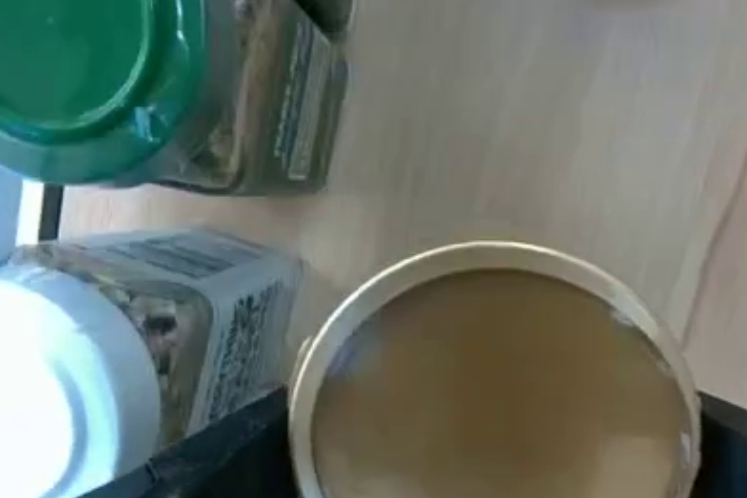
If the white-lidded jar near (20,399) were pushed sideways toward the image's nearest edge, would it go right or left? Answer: left
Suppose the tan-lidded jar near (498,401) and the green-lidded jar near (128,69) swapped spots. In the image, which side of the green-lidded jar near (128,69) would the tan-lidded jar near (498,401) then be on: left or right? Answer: left
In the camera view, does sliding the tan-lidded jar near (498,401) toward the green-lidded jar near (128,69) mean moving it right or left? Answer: left
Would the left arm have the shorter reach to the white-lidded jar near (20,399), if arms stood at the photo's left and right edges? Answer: yes
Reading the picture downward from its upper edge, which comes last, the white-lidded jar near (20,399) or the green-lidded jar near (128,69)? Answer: the white-lidded jar
